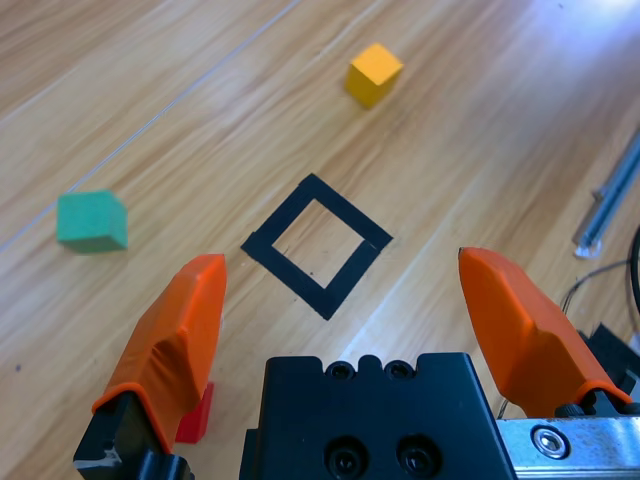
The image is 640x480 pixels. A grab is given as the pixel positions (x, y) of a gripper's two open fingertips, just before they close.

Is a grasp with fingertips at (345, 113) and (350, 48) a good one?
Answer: No

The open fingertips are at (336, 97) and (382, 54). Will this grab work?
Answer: Yes

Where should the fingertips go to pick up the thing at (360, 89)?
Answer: [[341, 64], [395, 109]]

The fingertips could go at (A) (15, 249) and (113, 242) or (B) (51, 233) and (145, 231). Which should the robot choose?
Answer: B

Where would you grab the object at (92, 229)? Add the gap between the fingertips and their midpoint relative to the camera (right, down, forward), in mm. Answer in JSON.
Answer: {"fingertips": [[60, 252], [132, 200]], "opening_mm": 73, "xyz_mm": [-193, -15, 340]}

